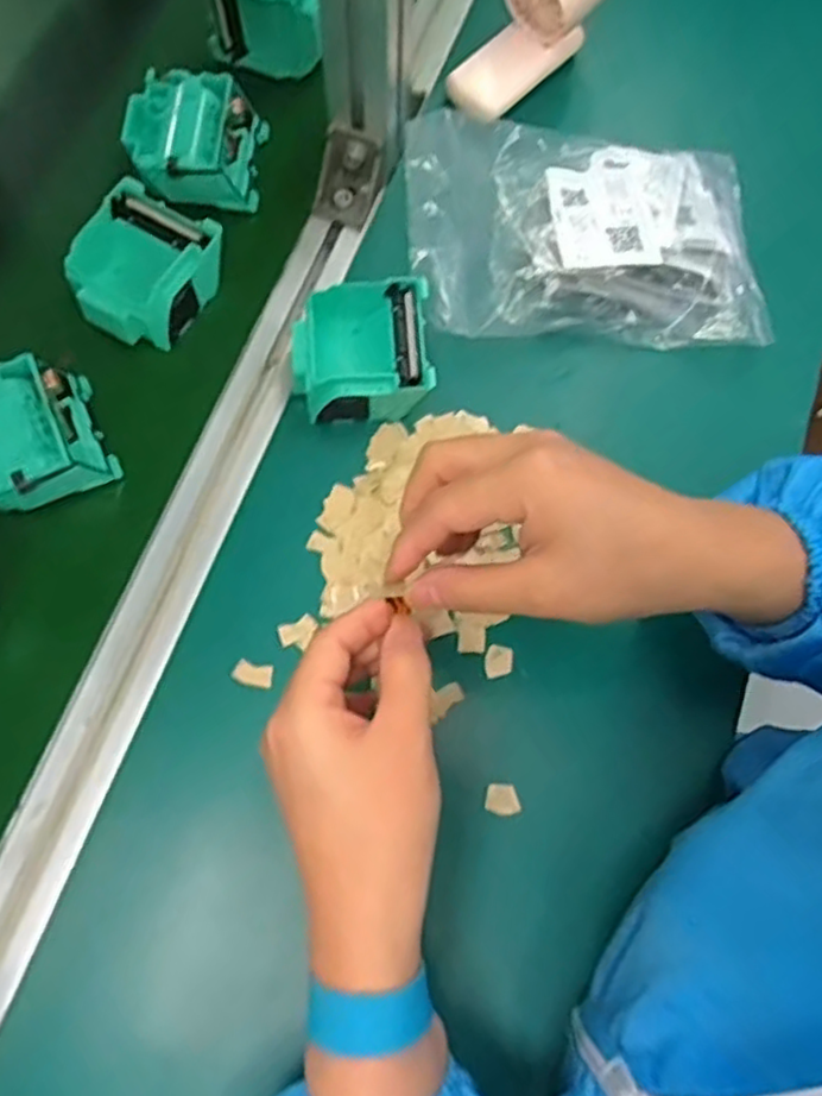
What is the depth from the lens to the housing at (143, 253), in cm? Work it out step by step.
Edge pixels: (176, 210), (104, 333)
True span parallel to the image plane: about 8.7 cm
Span in the image = sqrt((176 - 104)^2 + (333 - 210)^2) = 143 px
Focal length: about 820 px
Distance = focal length * true span / span in the image = 820 * 8.7 / 143 = 49.9 cm
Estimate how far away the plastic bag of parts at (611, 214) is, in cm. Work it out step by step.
Edge pixels: (407, 221), (745, 242)
True span parallel to the image plane: about 21.0 cm
Span in the image = sqrt((745 - 407)^2 + (242 - 221)^2) = 339 px
Distance = focal length * true span / span in the image = 820 * 21.0 / 339 = 50.8 cm
